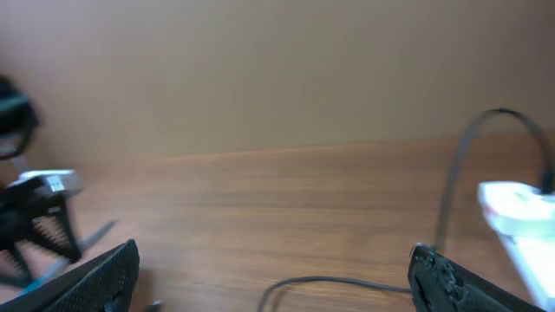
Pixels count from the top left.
Operator: Would you need to slide right to line up with the charger at [347, 284]?
Robot: yes
Operator: How close are the fingertips to the socket at [520, 217], distance-wise?
Robot: 30.4 cm
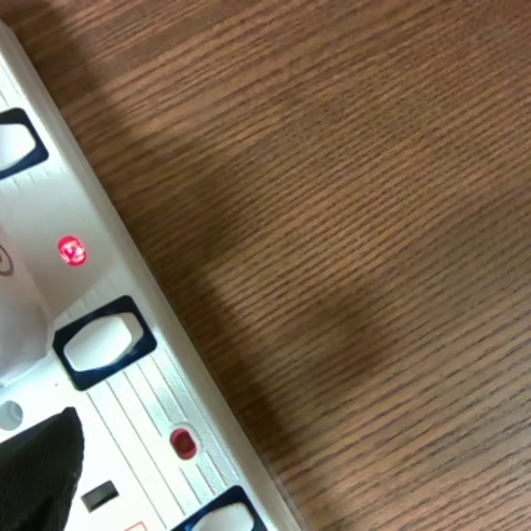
Operator: Would you need to slide right to line up with the power strip at [127, 280]?
Robot: no
Operator: How close are the fingertips to the small red lamp at [70, 252], distance-wise?
Robot: 7.3 cm
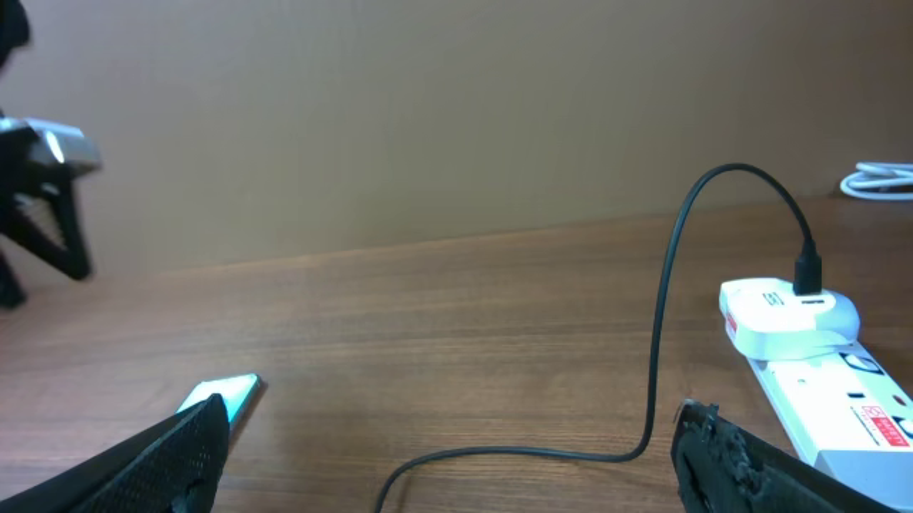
Operator: Would you need to slide right to line up with the dark plug at [808, 274]?
Robot: yes
